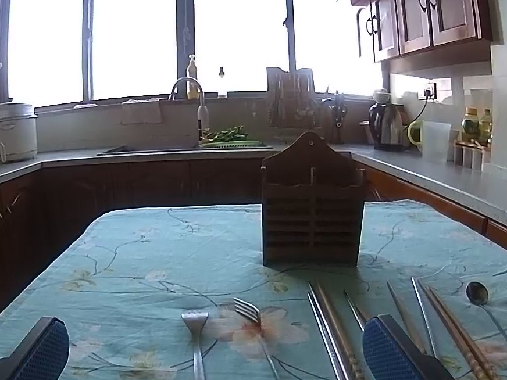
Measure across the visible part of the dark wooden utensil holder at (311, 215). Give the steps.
Real span ≈ 13.4 cm
Edge pixels: (261, 199), (365, 198)
Span in the image = √((365 - 261)² + (199 - 198)²) = 104 px
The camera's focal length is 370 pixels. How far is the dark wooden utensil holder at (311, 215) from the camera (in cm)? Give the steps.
Distance from the camera = focal length · real span / span in the image = 370 · 13.4 / 104 = 47.7 cm
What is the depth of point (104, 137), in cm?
208.2
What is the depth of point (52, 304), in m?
0.354
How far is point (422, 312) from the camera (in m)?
0.303
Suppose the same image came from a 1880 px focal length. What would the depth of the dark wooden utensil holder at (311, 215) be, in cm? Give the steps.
Distance from the camera = focal length · real span / span in the image = 1880 · 13.4 / 104 = 242.2 cm
